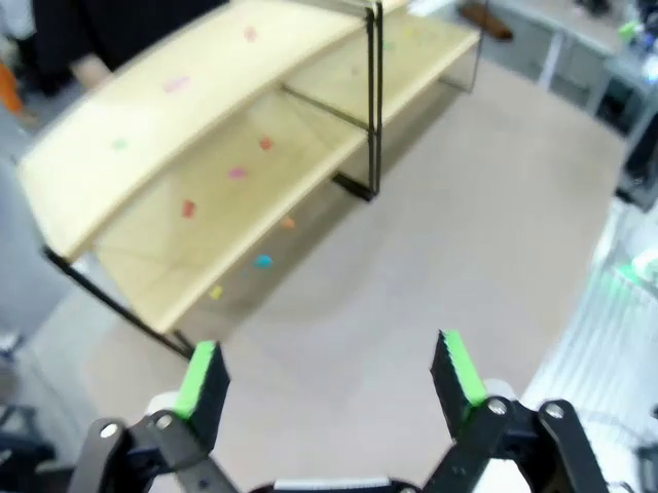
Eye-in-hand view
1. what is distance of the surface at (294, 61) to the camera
0.326 metres.
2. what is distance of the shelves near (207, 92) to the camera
0.315 metres.
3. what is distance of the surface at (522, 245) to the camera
0.596 metres.
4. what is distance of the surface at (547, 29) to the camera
2.454 metres.
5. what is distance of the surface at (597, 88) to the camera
1.326 metres.
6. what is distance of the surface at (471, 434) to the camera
0.083 metres.
